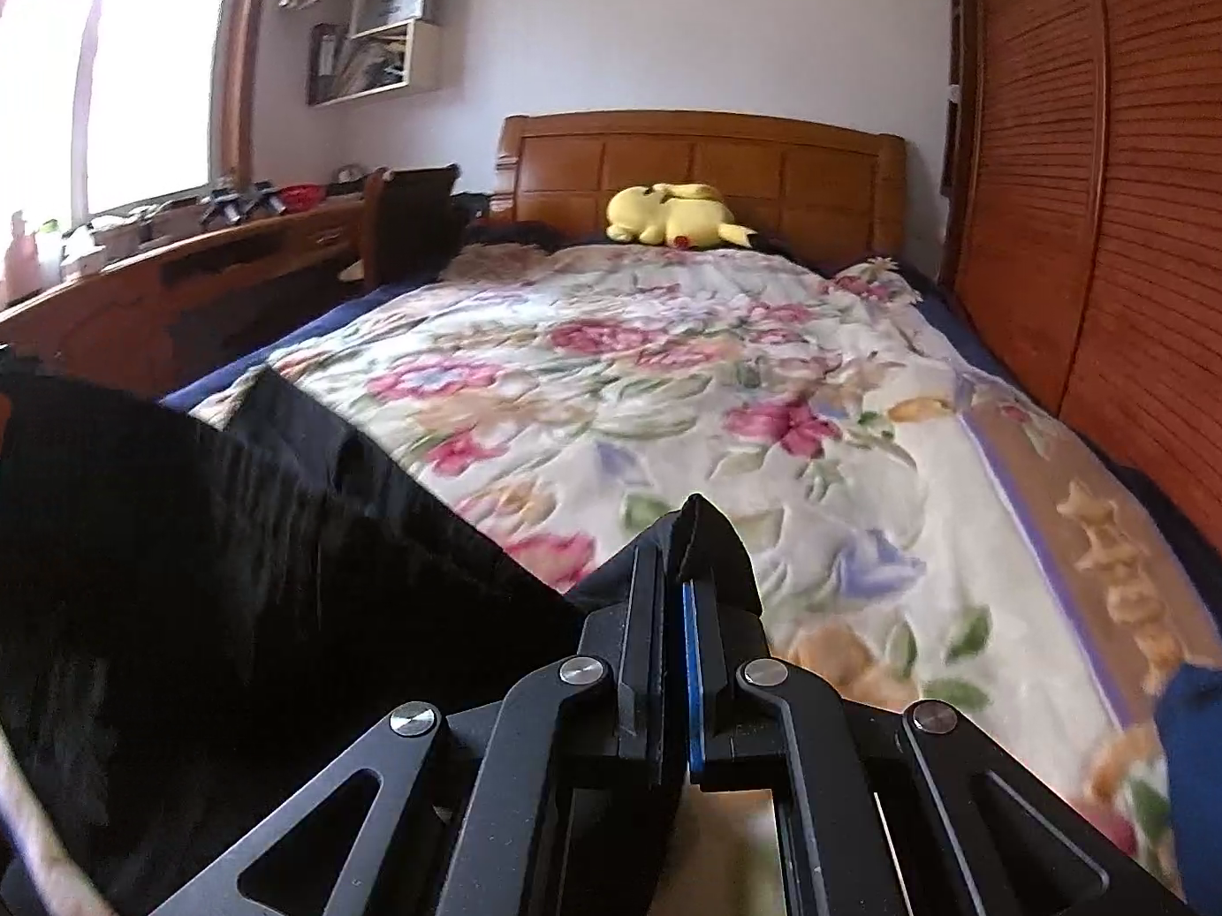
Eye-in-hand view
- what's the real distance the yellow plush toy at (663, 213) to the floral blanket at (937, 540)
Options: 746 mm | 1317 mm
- 1317 mm
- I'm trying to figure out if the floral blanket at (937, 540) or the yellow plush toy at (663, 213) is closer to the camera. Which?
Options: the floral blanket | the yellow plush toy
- the floral blanket
